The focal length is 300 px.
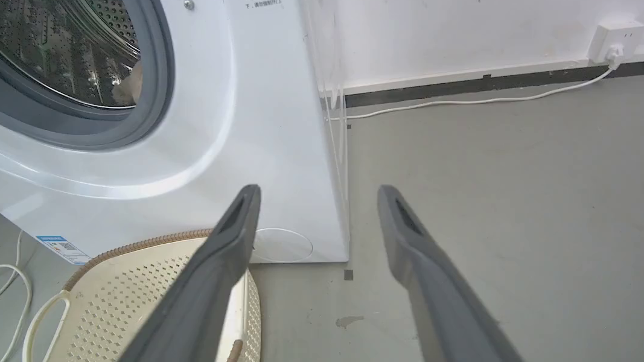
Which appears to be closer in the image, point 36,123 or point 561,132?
point 36,123

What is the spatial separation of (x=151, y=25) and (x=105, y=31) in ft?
1.387

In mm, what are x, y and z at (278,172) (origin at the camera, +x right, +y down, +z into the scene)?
(-56, -11, 371)

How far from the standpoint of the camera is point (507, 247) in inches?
21.18

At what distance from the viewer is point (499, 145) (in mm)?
705

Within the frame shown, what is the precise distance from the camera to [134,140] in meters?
0.372

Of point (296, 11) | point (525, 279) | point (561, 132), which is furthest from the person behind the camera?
point (561, 132)

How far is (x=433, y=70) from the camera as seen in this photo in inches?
31.95

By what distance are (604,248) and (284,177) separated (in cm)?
55.8

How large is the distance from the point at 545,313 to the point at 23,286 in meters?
1.062

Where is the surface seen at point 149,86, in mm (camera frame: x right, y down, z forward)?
(-189, -103, 311)

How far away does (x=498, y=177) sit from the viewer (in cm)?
64.7

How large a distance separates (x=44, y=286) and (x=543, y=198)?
1.093 m

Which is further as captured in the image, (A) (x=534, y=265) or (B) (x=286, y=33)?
(A) (x=534, y=265)

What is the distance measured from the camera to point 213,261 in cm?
7.6

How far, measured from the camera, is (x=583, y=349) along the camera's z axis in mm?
413

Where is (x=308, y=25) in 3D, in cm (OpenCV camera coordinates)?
(-1.3, -13.7, 25.5)

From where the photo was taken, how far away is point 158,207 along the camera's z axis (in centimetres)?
43.9

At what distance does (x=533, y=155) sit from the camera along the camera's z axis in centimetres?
66.8

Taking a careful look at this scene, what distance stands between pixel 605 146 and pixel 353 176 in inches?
21.81

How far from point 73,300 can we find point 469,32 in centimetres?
98.6

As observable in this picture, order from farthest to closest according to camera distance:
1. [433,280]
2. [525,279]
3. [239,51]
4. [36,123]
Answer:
1. [525,279]
2. [36,123]
3. [239,51]
4. [433,280]

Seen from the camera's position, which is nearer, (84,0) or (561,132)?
(84,0)
